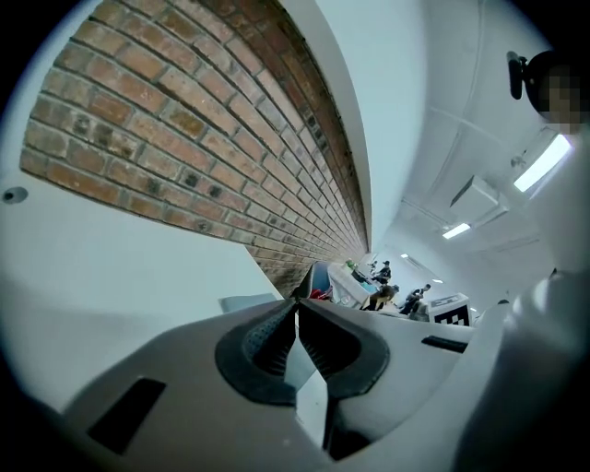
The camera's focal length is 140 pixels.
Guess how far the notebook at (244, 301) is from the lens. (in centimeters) 29.2 cm, roughly.
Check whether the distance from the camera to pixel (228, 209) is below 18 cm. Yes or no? No
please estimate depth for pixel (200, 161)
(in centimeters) Pixel (200, 161) sits about 30.8 cm away.
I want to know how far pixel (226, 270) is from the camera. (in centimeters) Estimated at 35.9 cm.
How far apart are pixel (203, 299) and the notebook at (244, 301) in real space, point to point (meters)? Somewhere around 0.094 m.
